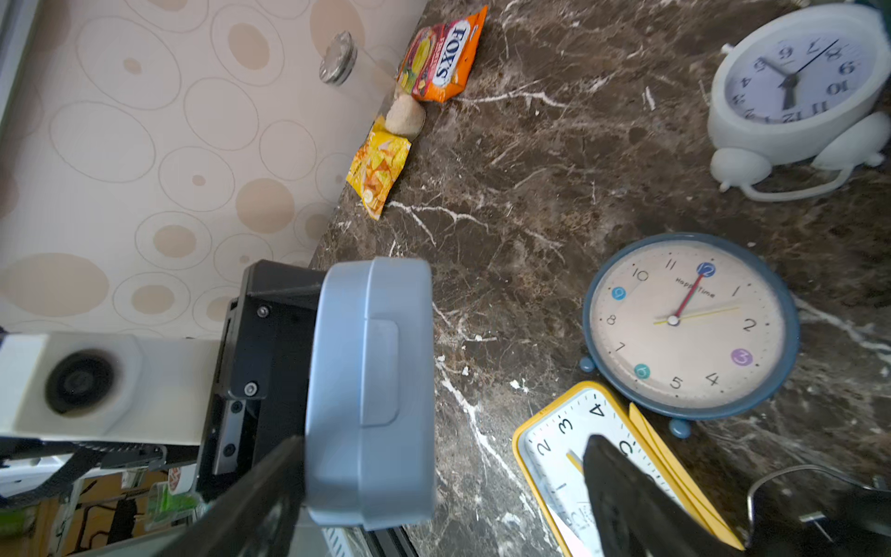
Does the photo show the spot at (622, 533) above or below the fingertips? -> In the photo, the spot at (622, 533) is below the fingertips.
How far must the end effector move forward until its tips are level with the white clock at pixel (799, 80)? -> About 18.8 cm.
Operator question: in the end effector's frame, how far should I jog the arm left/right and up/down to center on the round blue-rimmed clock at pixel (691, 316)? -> Shift 17.3 cm to the right and 3.4 cm down.
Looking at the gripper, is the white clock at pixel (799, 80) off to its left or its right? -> Right!
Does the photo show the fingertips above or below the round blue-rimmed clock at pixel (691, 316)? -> The fingertips appear below the round blue-rimmed clock at pixel (691, 316) in the photo.
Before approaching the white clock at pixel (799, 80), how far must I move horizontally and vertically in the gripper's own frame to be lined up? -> Aligning the claw with the white clock at pixel (799, 80) in gripper coordinates takes 24.4 cm to the right and 10.5 cm up.
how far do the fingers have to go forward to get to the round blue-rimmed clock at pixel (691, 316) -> 12.4 cm along the approach axis.
